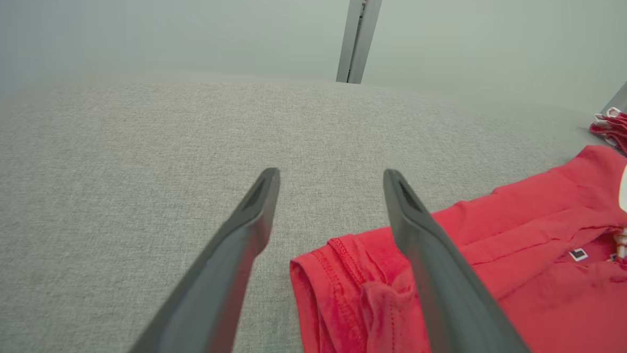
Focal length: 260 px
<question>How distant is the spot at [599, 15] from the spot at [308, 153] (m)? Digits only.</question>
<answer>1.019</answer>
<question>How distant is the spot at [72, 178] from the spot at [304, 329] (m)? Digits only.</question>
<answer>0.220</answer>
<question>How distant is the spot at [346, 278] from the spot at [535, 241] (m)? Digits only.</question>
<answer>0.149</answer>
<question>As seen in the photo, which lies farther from the camera: the spot at [599, 15] or the spot at [535, 241]?</question>
<answer>spot at [599, 15]</answer>
